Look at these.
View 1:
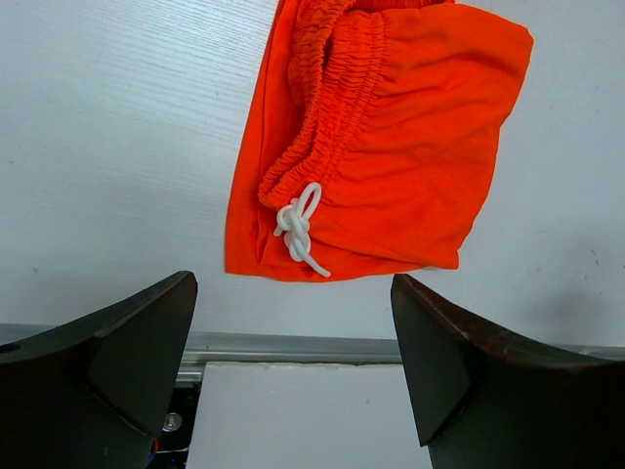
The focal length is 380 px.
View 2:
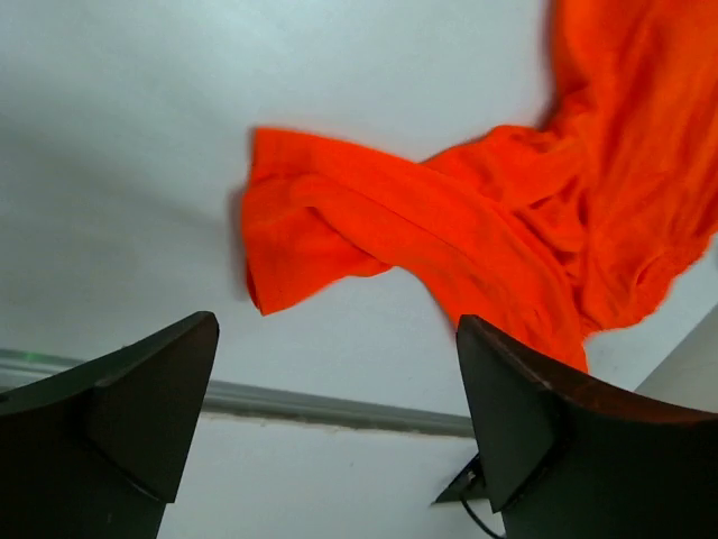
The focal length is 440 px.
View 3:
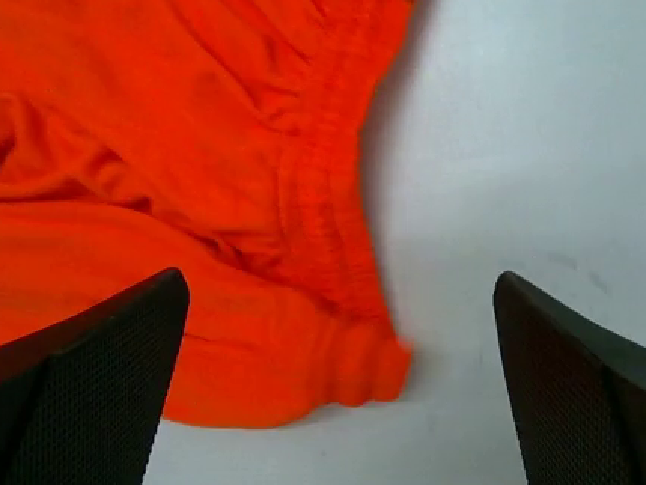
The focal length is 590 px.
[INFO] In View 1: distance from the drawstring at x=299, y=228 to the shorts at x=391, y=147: 11.2 cm.
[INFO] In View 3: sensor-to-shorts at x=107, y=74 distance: 35.3 cm.
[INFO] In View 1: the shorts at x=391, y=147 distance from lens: 33.7 cm.
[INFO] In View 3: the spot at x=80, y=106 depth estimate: 35.9 cm.
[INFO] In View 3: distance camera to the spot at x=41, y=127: 37.3 cm.
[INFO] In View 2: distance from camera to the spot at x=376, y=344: 37.7 cm.
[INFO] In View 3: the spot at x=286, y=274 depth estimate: 33.4 cm.
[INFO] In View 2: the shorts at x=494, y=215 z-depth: 33.8 cm.
